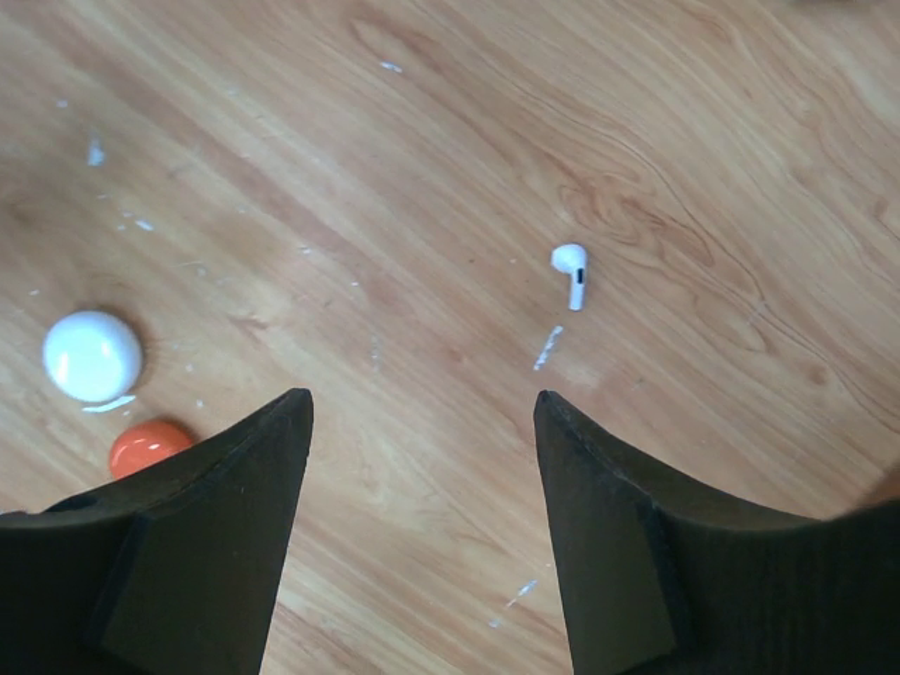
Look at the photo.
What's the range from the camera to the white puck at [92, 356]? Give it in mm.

The depth is 282 mm.

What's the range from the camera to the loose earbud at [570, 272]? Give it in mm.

The depth is 266 mm.

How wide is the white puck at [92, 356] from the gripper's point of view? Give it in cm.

About 5 cm.

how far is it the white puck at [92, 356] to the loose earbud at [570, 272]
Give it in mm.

Somewhere around 249 mm.

